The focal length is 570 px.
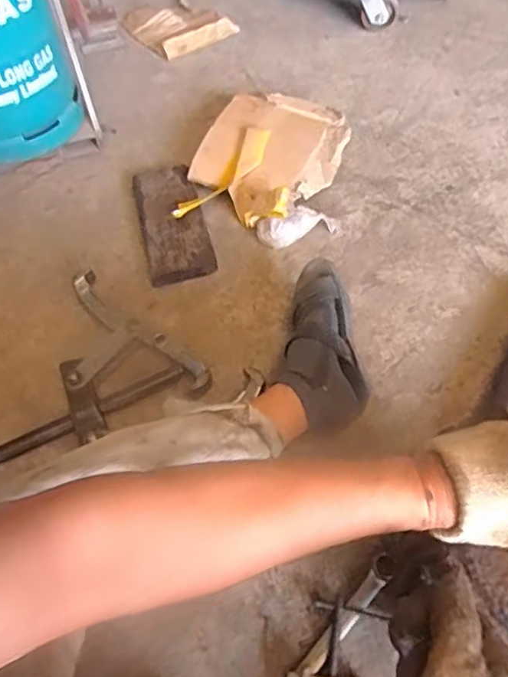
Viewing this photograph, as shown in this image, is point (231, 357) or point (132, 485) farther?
point (231, 357)

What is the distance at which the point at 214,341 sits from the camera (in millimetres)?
955

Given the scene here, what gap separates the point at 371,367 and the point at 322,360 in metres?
0.141

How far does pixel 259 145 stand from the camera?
1.136 m

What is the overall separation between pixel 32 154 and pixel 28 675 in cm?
104.1

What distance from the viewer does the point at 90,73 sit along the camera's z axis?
1484 millimetres

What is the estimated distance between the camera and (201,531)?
372 mm

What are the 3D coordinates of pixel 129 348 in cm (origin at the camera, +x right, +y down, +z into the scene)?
(-19.9, 0.6, 92.0)

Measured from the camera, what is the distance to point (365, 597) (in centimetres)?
72.1

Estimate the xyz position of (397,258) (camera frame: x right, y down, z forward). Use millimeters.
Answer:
(261, -155, 1034)

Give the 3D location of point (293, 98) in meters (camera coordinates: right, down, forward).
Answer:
(0.092, -0.579, 1.306)

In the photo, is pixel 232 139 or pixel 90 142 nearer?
pixel 232 139

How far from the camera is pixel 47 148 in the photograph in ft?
3.999

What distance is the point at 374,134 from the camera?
1.255 m

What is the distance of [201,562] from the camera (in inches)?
14.66

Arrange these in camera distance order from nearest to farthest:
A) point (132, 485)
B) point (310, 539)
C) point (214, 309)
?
1. point (132, 485)
2. point (310, 539)
3. point (214, 309)

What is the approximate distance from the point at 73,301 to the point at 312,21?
1104 millimetres

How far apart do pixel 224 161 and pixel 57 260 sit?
15.07 inches

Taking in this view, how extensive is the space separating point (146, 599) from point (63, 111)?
1069 millimetres

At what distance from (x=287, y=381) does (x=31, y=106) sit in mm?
792

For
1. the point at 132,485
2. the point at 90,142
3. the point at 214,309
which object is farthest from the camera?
the point at 90,142

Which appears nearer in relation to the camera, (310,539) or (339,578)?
(310,539)

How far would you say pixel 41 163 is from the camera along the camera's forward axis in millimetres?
1243
